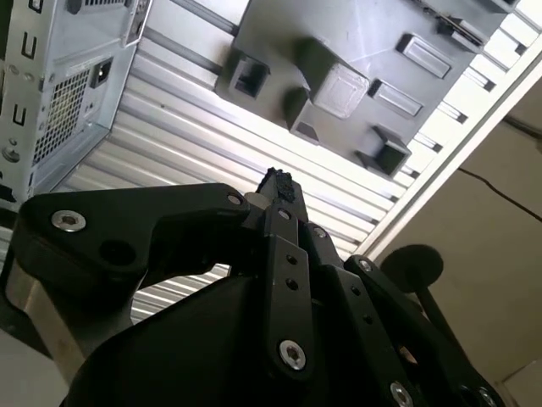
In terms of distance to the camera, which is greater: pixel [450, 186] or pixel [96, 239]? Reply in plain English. Pixel [450, 186] is further.
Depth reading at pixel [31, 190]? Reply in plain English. The depth is 21.1 centimeters.
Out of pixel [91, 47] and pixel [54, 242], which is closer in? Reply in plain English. Closer: pixel [54, 242]
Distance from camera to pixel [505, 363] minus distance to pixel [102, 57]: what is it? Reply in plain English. My estimate is 198.9 centimeters.
